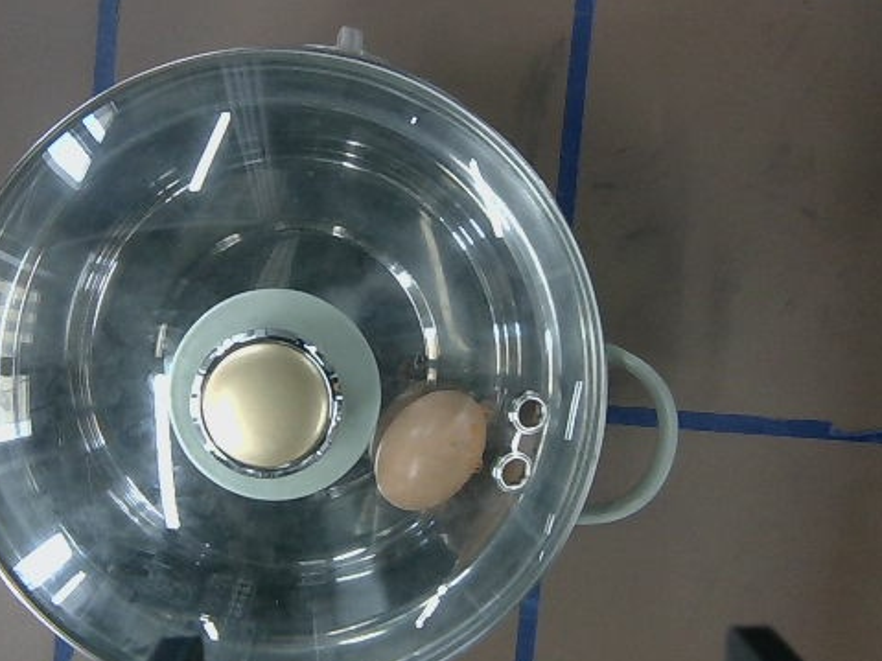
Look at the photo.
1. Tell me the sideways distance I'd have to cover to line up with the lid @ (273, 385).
4.8 centimetres left
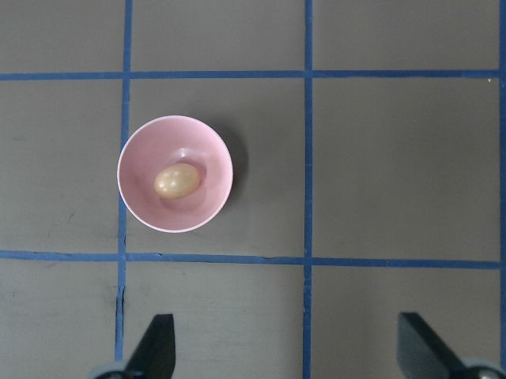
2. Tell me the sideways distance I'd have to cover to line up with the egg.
10.8 centimetres left
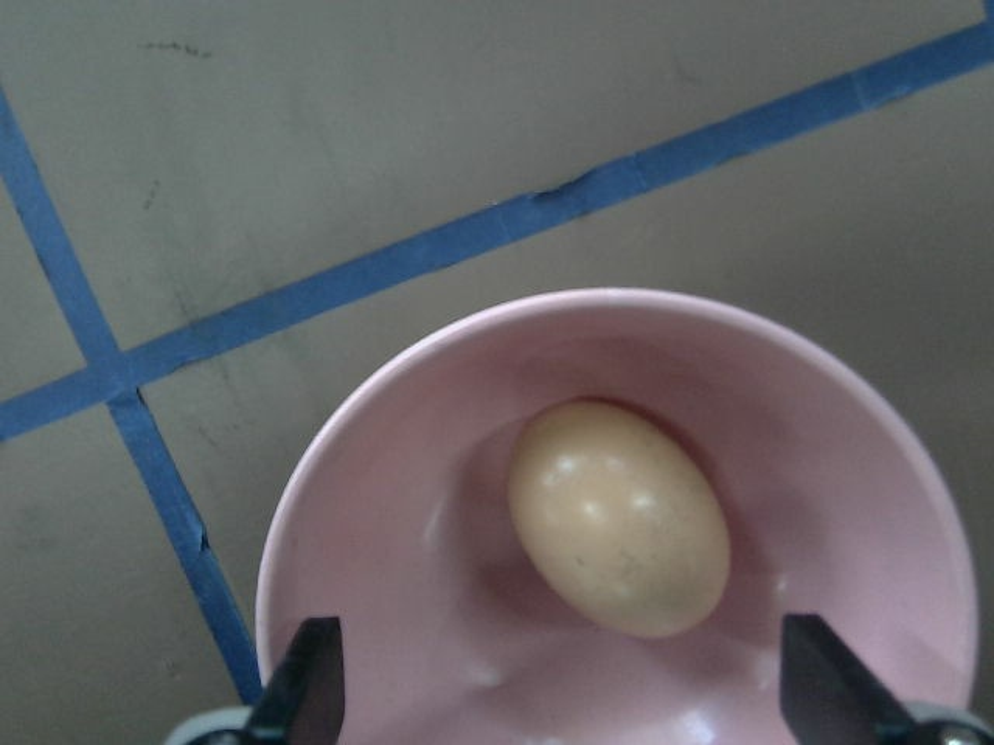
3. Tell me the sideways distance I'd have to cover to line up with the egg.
1.3 centimetres right
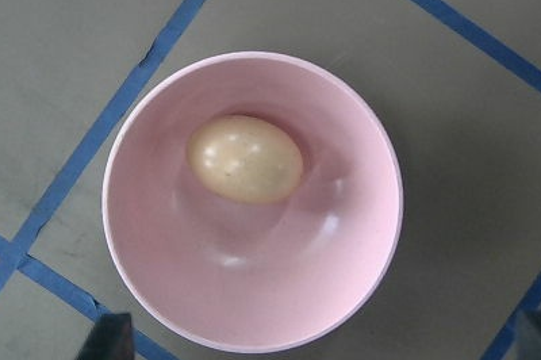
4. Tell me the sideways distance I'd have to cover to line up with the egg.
2.5 centimetres left
